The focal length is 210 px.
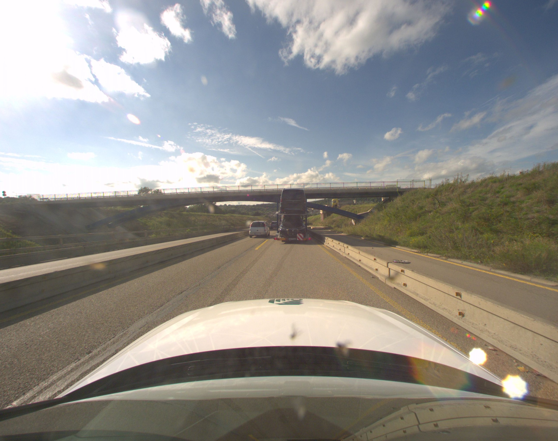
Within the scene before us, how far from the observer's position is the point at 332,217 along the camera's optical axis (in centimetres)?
6179

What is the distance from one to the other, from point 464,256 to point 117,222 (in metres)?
61.6

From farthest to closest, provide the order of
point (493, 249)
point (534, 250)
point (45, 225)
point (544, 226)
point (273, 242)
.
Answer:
point (45, 225) > point (273, 242) > point (544, 226) > point (493, 249) > point (534, 250)

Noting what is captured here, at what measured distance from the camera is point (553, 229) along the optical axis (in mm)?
8021

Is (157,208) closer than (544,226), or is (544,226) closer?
(544,226)

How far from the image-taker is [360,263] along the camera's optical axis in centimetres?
684

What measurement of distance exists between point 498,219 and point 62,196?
62533 mm

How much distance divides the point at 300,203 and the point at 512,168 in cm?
1534

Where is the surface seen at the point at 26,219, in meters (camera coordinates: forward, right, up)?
(38.33, -47.01, 0.01)

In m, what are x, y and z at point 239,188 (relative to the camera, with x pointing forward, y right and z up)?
(39.90, -8.40, 5.89)

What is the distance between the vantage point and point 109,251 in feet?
44.5

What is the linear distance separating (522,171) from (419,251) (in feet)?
36.8

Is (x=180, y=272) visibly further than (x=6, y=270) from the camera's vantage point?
No

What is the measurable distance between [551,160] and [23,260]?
29325 mm

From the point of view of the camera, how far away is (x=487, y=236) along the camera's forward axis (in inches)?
361

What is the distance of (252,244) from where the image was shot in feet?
45.1

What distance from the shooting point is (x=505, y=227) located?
988 centimetres

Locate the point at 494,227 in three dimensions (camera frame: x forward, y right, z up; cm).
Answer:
(1020, 1033, -40)

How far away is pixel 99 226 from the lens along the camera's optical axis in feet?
150

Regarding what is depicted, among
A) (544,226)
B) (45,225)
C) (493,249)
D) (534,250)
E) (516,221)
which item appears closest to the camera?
(534,250)

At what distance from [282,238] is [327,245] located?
3.14 meters

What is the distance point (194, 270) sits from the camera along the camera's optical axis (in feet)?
21.7

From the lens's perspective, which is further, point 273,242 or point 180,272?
point 273,242
